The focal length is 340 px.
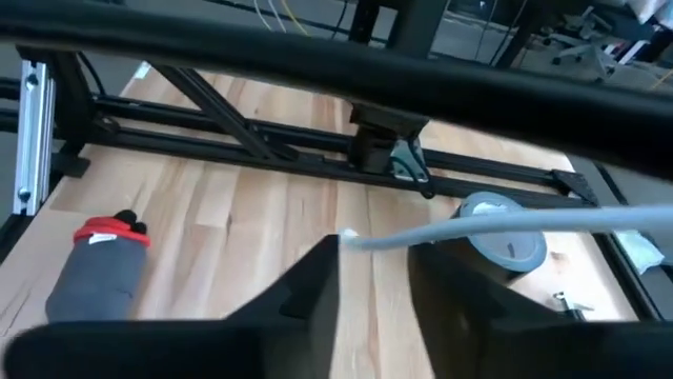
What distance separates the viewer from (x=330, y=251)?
0.091 m

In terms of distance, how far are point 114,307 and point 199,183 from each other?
17.6 centimetres

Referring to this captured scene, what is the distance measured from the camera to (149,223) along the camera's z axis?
37.0cm

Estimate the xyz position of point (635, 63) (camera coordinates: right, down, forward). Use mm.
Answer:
(2874, -1247, 3305)

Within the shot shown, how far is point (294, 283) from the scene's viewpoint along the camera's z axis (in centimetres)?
7.0

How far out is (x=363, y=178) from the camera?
1.544 ft

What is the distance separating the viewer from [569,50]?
3022 millimetres

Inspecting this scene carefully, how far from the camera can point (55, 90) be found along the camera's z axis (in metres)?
0.351

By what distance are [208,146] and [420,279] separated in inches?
16.06

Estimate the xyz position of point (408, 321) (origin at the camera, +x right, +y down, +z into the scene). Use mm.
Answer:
(71, 142, 368)

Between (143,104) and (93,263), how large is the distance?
253mm

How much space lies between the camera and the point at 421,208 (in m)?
0.474

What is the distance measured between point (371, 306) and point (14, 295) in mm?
332

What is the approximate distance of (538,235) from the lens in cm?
39.2

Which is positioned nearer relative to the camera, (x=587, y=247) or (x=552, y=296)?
(x=552, y=296)

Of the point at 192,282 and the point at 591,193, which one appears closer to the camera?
the point at 192,282

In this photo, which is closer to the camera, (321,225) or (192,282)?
(192,282)
